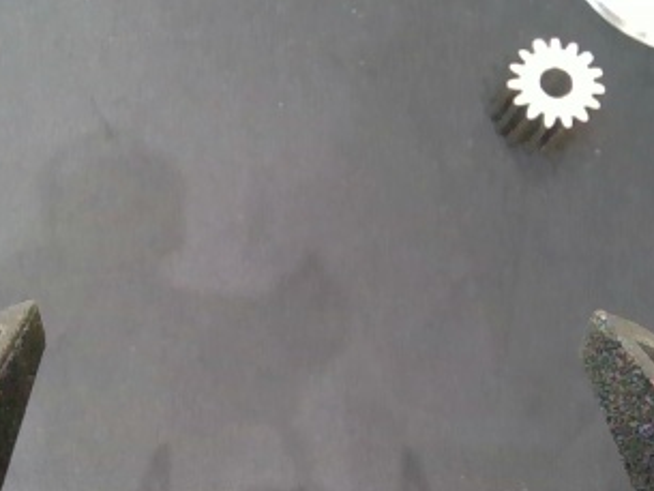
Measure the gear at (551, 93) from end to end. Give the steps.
Actual size ~ 4.5 cm
Edges: (532, 140), (572, 43)
Size in pixels = sqrt((572 - 532)**2 + (140 - 43)**2) = 105 px
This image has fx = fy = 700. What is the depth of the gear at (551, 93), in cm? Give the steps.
Depth = focal length * actual size / size in pixels = 700 * 4.5 / 105 = 30.0 cm
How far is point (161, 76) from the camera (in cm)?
33.2
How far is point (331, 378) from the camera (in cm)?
31.1
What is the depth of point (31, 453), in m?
0.304
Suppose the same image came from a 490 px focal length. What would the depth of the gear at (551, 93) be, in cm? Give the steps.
Depth = focal length * actual size / size in pixels = 490 * 4.5 / 105 = 21.0 cm
